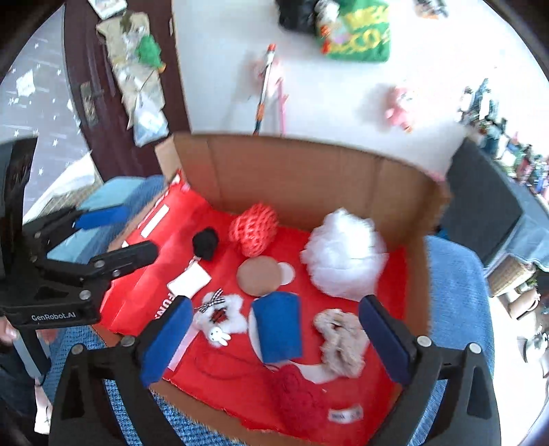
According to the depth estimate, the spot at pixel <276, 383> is 6 inches from the camera.
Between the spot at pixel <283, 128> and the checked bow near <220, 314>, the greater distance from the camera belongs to the spot at pixel <283, 128>.
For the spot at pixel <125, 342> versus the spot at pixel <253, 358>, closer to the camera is the spot at pixel <125, 342>.
